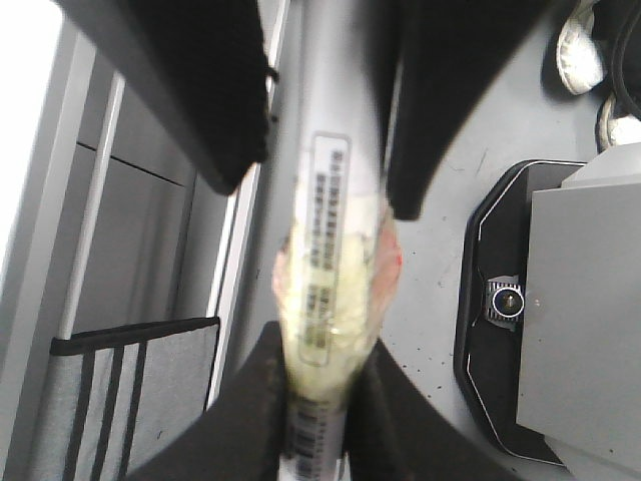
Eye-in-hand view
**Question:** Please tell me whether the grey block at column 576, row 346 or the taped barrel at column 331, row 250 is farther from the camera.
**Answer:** The grey block, it's more distant.

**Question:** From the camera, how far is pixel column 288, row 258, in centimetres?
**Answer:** About 9.1 centimetres.

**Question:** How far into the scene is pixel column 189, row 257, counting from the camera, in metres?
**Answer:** I'd estimate 1.085 metres.

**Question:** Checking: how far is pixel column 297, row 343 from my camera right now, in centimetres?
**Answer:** It's 9.1 centimetres away.

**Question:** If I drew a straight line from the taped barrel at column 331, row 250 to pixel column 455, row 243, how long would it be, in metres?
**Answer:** Straight line: 0.965 metres.

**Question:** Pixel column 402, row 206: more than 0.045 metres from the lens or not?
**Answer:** Yep.

